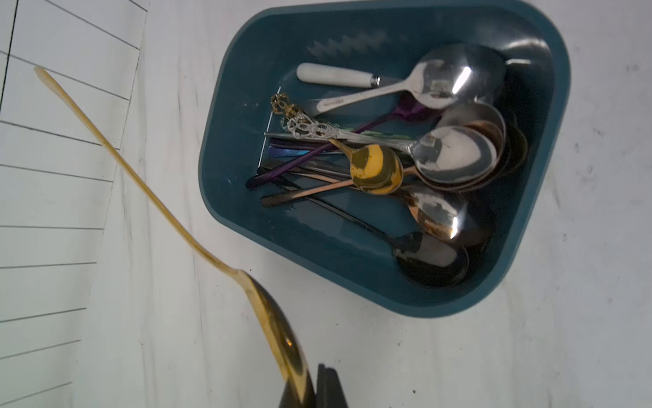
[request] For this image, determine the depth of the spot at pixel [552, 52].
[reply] 13.6 cm
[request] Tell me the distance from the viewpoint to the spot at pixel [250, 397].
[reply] 28.5 cm
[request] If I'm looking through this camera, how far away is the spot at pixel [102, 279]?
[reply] 42.8 cm
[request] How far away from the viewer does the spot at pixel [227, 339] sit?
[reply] 30.3 cm
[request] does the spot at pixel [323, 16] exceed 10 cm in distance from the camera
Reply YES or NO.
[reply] YES
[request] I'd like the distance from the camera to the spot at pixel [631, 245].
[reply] 17.3 cm
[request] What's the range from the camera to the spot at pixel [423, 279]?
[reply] 20.1 cm
